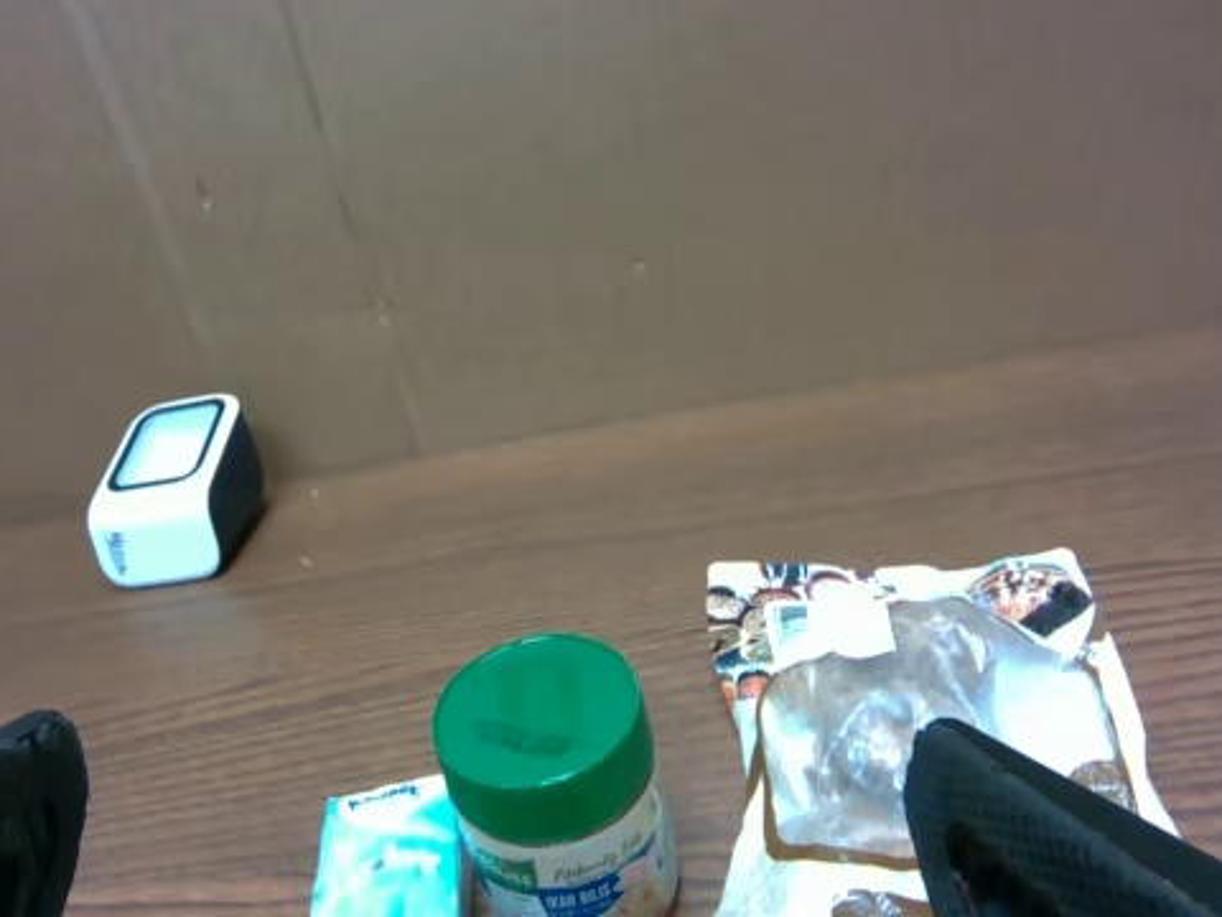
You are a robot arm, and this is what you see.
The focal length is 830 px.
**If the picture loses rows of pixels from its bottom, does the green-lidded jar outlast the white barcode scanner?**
No

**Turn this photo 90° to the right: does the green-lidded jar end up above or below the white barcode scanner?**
Below

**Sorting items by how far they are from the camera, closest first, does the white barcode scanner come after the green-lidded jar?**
Yes

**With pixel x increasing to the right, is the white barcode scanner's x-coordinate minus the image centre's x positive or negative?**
Negative

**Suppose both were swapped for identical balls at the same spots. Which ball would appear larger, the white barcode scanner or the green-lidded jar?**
The green-lidded jar

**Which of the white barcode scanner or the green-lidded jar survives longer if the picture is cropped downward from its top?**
The green-lidded jar

